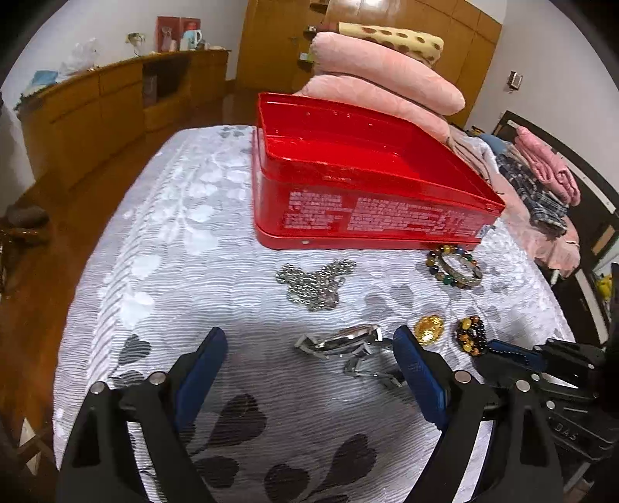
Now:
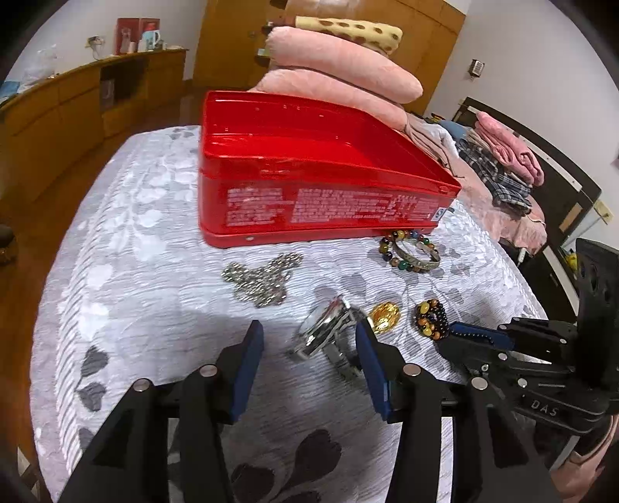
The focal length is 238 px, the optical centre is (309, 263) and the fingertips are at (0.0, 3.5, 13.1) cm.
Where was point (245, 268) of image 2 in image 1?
[300, 271]
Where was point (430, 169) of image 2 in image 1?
[475, 185]
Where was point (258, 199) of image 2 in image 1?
[318, 205]
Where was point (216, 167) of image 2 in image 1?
[278, 169]
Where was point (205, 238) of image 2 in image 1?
[260, 238]
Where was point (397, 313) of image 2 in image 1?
[441, 326]
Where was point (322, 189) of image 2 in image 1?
[380, 200]
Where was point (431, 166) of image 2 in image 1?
[476, 182]
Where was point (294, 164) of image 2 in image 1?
[354, 172]
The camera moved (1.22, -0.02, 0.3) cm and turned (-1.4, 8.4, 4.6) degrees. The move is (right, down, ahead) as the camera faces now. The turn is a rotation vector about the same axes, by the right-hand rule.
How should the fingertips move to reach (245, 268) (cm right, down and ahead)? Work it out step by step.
In image 1: (300, 271)
Lens distortion: too large to triangulate
Estimated depth: about 15.1 cm
Right of the camera = (x - centre x) * depth / focal length = (245 - 309) * 15.1 / 238 = -4.1 cm
Down from the camera = (y - centre y) * depth / focal length = (268 - 263) * 15.1 / 238 = 0.3 cm
From the fingertips = (right, down, depth) - fingertips = (-4.1, 0.3, 15.1) - (0.0, 3.5, 13.1) = (-4.1, -3.2, 2.0) cm
Between the fingers? no
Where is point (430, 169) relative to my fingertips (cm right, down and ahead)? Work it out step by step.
In image 1: (475, 185)
Lens distortion: too large to triangulate
Estimated depth: about 24.4 cm
Right of the camera: about 14.5 cm
Down from the camera: about -11.4 cm
From the fingertips = (right, down, depth) - fingertips = (14.5, -11.4, 24.4) - (0.0, 3.5, 13.1) = (14.5, -14.9, 11.3) cm
Between the fingers? no
